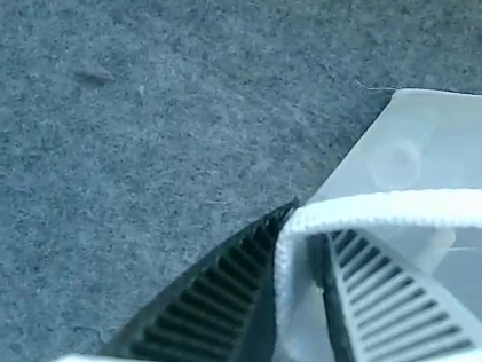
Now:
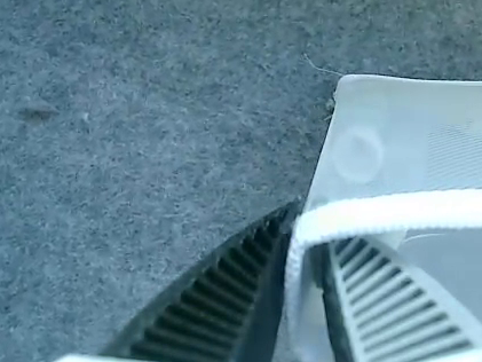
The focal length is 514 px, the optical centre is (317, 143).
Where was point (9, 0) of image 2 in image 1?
out of view
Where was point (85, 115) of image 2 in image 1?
[141, 87]
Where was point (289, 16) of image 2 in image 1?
[358, 20]
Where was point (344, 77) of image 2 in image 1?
[400, 90]
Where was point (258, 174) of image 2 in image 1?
[305, 174]
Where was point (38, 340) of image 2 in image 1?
[63, 305]
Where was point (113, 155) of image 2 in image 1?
[164, 132]
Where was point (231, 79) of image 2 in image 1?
[292, 75]
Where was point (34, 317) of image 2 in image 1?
[63, 282]
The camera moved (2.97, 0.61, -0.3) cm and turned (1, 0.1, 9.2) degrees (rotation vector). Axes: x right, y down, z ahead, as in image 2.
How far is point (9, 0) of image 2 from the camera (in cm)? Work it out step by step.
Same point in image 1: out of view, so can't triangulate
Depth by eye ≈ 31.2 cm
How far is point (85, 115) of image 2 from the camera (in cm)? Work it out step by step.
Same point in image 1: (141, 87)
Lens distortion: small
Without the rotation = (141, 87) rotated by (-1, -0.1, -9.2) degrees = (134, 125)
Shift in x = 134 − 85 = 49 px
Pixels from centre = 134 − 317 = -183 px
Depth = (focal length × move right − pixels from centre × move ahead) ÷ shift = (514 × 2.97 − (-183) × (-0.3)) ÷ 49 = (1526.58 − 54.9) ÷ 49 = 1471.68 ÷ 49 = 30.0 cm
